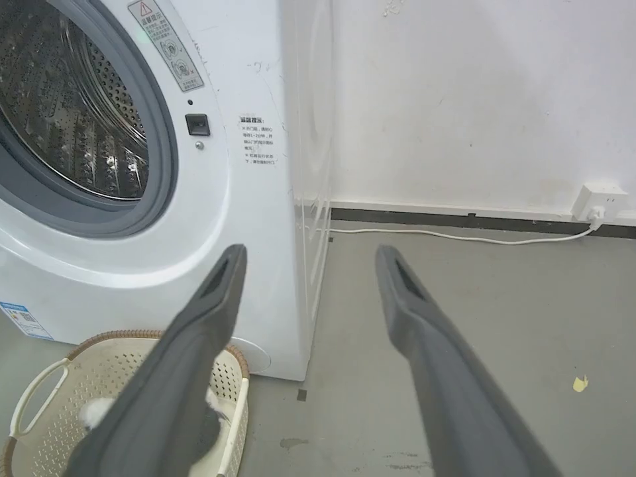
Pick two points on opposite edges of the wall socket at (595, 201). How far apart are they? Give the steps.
Physical span: about 12.0 cm
Edges: (575, 201), (626, 203)
Span in pixels = sqrt((626 - 575)^2 + (203 - 201)^2) = 51 px
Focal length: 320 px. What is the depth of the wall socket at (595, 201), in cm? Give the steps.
Distance = focal length * physical span / span in pixels = 320 * 12.0 / 51 = 75.3 cm
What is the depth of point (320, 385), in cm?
59.2
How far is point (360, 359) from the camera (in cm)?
63.0
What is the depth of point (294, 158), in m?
0.327
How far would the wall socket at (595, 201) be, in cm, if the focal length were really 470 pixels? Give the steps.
Distance = focal length * physical span / span in pixels = 470 * 12.0 / 51 = 110.6 cm
